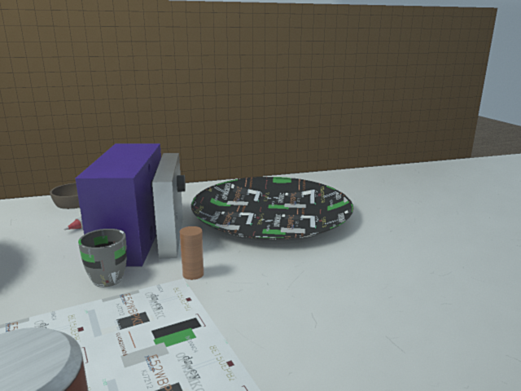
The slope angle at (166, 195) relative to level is 90°.
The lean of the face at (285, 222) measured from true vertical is 90°.
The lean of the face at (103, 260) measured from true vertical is 3°.
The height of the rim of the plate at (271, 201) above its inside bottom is 1.8 centimetres.
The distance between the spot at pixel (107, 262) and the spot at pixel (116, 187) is 8.1 centimetres.
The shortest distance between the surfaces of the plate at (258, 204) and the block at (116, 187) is 3.9 centimetres.
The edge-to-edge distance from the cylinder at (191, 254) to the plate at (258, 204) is 6.6 centimetres.
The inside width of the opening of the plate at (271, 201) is 23.6 centimetres.
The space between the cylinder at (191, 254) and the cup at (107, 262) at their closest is 5.8 centimetres.
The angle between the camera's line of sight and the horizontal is 21°.
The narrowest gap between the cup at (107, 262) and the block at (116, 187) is 0.4 centimetres.
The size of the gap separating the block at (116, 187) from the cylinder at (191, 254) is 5.2 centimetres.
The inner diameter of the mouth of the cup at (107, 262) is 4.3 centimetres.
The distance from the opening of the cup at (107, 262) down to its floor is 4.5 centimetres.
